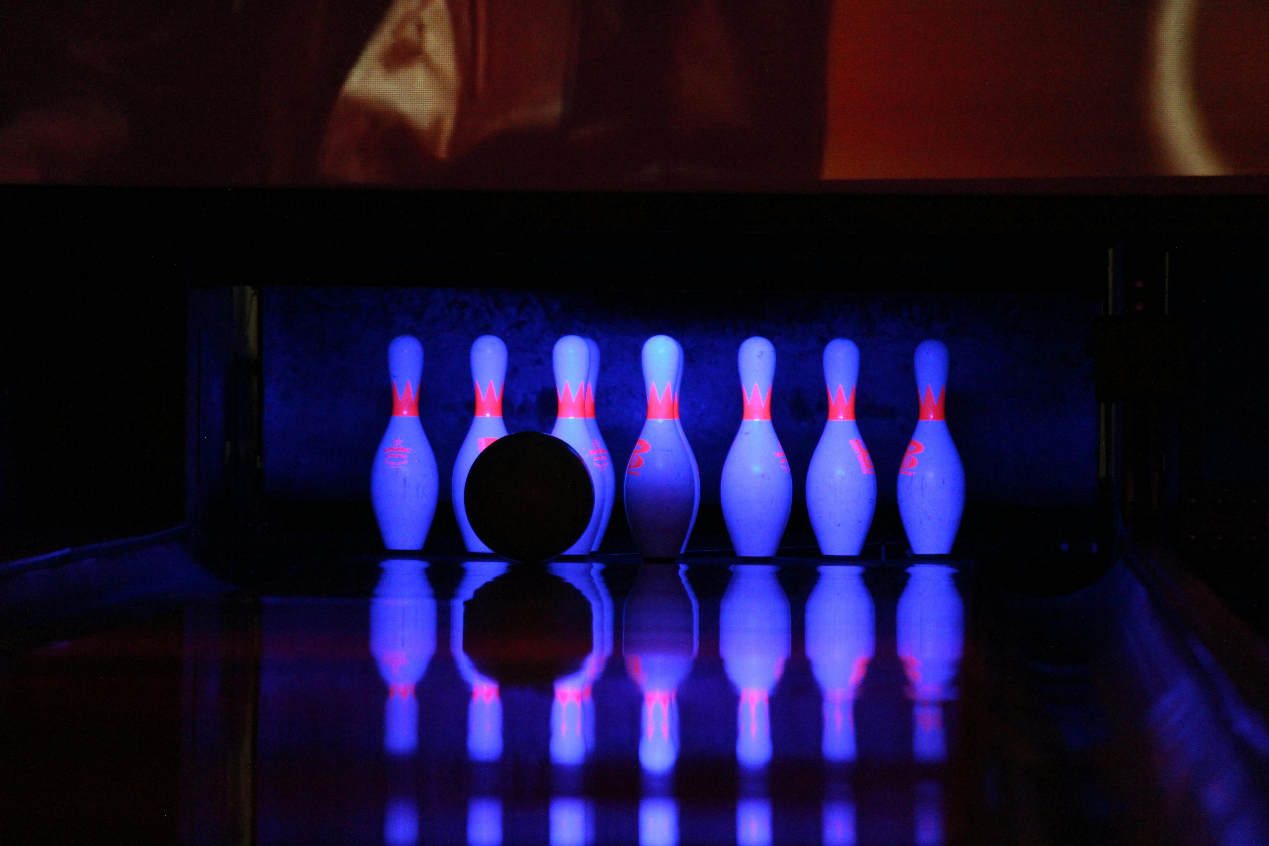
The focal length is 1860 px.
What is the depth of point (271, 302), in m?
3.602
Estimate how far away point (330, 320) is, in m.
3.595
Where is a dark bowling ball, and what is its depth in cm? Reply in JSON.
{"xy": [529, 496], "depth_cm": 302.7}
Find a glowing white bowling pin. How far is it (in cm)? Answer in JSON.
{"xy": [757, 462], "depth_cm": 332.8}
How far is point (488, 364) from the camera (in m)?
3.434
